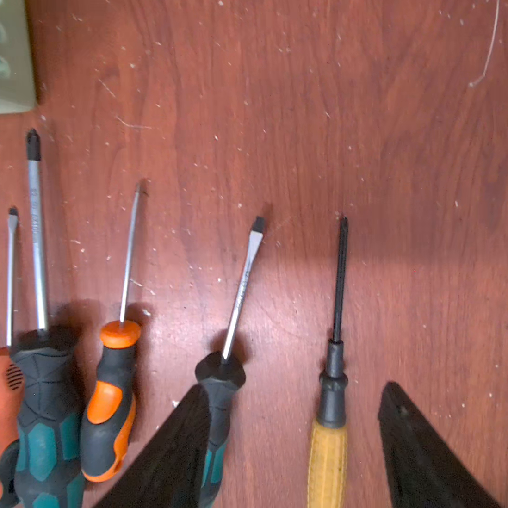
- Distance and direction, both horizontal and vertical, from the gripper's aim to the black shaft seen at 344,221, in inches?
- Right 0.9 in and up 0.6 in.
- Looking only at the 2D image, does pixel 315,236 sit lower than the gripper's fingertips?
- No.
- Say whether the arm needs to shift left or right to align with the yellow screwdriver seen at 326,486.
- Right.
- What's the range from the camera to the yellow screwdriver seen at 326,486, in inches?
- 6.8 in.
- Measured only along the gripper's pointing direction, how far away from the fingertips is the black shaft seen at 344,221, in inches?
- 3.6 in.
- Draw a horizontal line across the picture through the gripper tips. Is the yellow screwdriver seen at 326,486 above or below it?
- Below.
